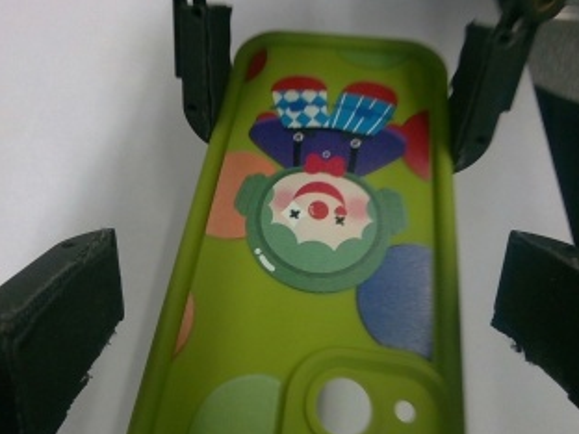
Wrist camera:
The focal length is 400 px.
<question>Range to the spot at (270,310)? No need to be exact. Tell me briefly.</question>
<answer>Close to 11 cm.</answer>
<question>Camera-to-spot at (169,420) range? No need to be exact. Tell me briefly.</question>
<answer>The camera is 9 cm from the spot at (169,420).</answer>
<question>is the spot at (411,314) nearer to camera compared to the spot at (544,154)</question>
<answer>Yes</answer>
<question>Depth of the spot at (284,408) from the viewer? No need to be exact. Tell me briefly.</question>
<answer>Estimated at 9 cm.</answer>
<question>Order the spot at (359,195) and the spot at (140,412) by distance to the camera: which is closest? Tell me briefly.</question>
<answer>The spot at (140,412), I think.</answer>
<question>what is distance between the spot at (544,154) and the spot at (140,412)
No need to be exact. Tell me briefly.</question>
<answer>Somewhere around 23 cm.</answer>
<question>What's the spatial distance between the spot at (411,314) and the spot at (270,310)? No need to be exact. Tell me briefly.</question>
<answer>roughly 4 cm</answer>
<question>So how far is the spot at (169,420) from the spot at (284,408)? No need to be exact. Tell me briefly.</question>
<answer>Around 3 cm, point to point.</answer>
